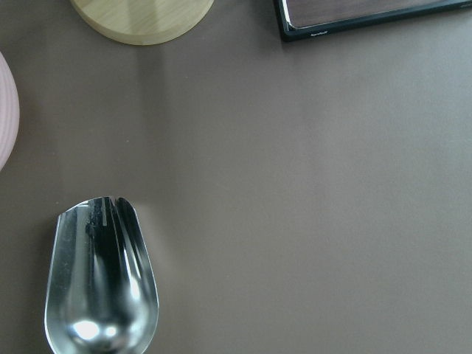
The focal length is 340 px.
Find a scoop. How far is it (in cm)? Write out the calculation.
Position in the image: (102, 302)
Edges: (49, 275), (153, 275)
Span in pixels = 153 - 49 = 104 px
Physical span: about 9.0 cm
Distance from the camera = focal length * physical span / span in pixels = 340 * 9.0 / 104 = 29.4 cm
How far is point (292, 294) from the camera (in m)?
0.329
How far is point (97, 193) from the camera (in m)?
0.327
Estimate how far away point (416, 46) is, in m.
0.328
